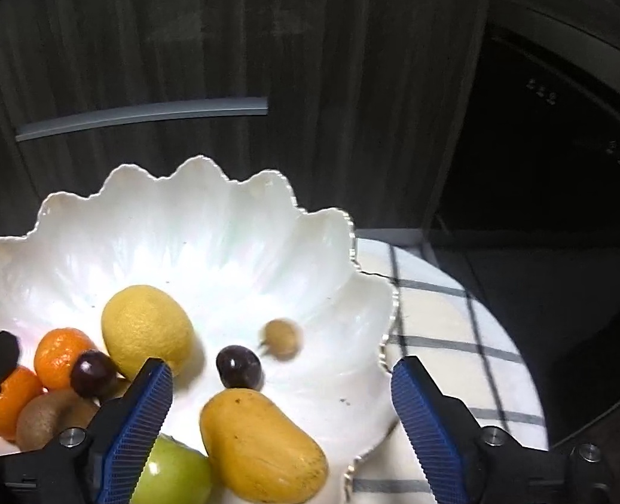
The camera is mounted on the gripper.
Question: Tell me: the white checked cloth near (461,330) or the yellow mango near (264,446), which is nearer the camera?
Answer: Closer: the yellow mango

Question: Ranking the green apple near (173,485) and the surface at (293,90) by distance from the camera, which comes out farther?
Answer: The surface at (293,90) lies farther out.

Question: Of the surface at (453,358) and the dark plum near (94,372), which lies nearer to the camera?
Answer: The dark plum near (94,372) is nearer.

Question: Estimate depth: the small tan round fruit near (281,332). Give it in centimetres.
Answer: Looks like 22.7 cm.

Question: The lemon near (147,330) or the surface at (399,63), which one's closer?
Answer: The closer one is the lemon near (147,330).

